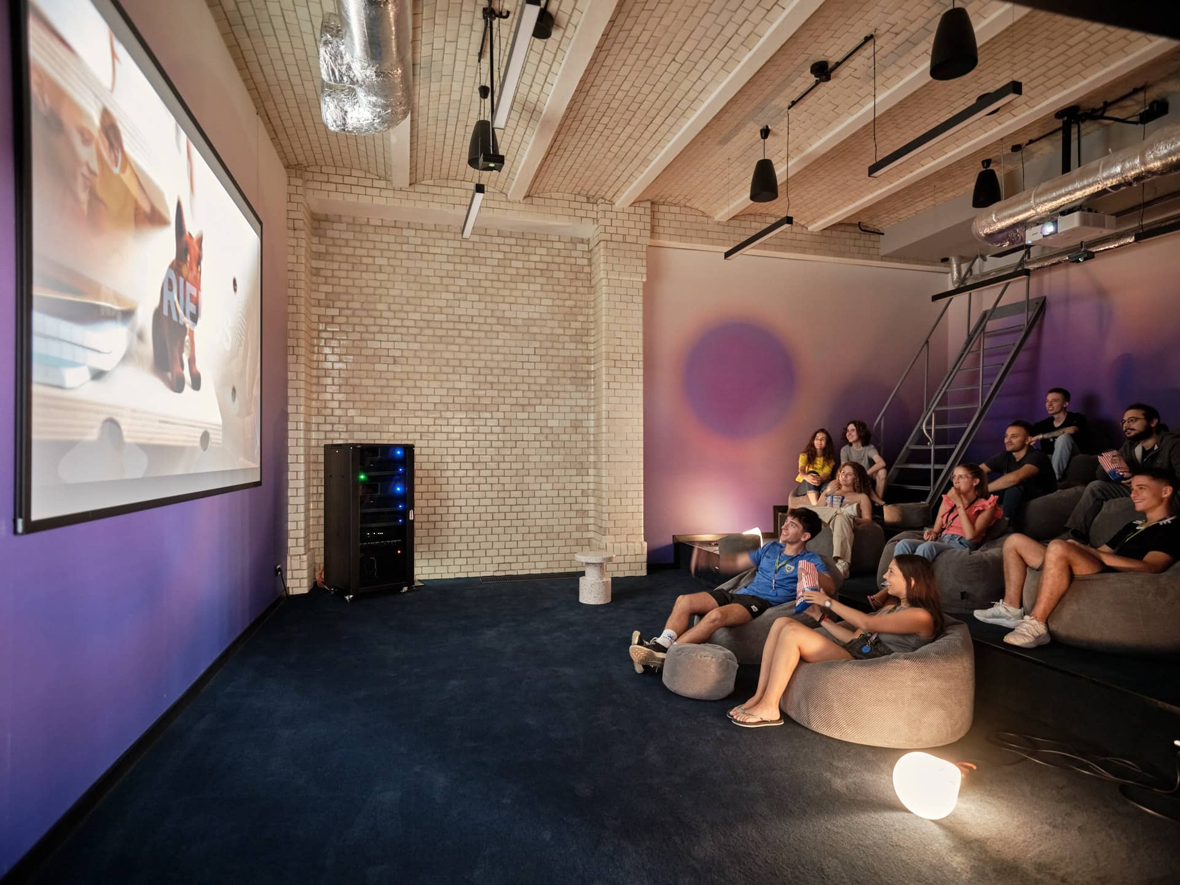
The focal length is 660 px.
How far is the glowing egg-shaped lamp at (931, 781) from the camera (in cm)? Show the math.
Opposite edges: (893, 785), (961, 785)
Physical size: about 24.7 cm
Size in the image = 961 - 893 = 68 px
Distance from the camera = focal length * physical size / size in the image = 660 * 24.7 / 68 = 239.7 cm
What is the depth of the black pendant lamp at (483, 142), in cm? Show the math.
Opposite edges: (485, 119), (485, 171)
Physical size: about 36.3 cm
Size in the image = 171 - 119 = 52 px
Distance from the camera = focal length * physical size / size in the image = 660 * 36.3 / 52 = 460.7 cm
